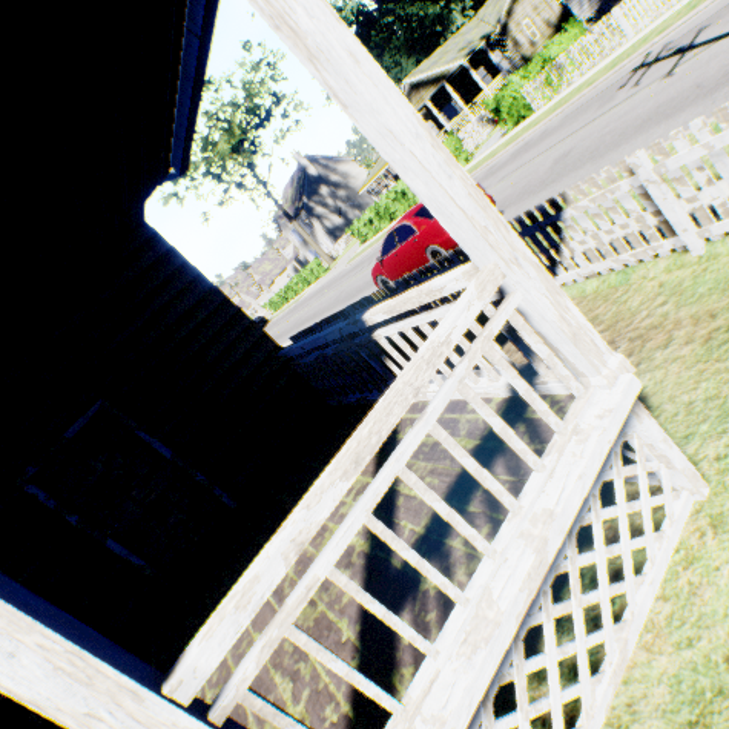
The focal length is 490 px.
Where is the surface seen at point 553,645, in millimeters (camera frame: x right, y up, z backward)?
(987, -1453, -2505)

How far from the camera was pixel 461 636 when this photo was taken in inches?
89.0

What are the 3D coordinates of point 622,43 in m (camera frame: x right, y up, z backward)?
(10.16, 12.60, -18.33)

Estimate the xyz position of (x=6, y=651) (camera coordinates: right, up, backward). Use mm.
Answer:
(-1079, -871, -1596)

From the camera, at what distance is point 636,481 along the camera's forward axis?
3462 mm

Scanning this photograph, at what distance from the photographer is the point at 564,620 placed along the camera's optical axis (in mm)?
3157

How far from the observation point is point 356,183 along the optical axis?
2559 inches

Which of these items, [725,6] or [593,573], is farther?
[725,6]

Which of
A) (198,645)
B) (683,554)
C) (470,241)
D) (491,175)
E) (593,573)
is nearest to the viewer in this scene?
(198,645)

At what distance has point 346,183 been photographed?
64351 millimetres

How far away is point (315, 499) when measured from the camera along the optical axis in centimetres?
205

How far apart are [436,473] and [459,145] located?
1059 inches

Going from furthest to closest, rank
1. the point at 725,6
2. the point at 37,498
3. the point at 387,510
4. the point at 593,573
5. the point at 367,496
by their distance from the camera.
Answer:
1. the point at 725,6
2. the point at 37,498
3. the point at 387,510
4. the point at 593,573
5. the point at 367,496

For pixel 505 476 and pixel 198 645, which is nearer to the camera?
pixel 198 645

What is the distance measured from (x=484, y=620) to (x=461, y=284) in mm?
1830

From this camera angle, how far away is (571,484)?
7.94ft

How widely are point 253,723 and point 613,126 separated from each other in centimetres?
1256

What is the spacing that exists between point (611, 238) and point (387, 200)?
1165 inches

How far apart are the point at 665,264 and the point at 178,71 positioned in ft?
16.6

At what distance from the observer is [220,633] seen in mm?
1870

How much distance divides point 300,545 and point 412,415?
288 cm

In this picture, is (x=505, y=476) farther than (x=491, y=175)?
No

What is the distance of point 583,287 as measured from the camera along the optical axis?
6.12 meters
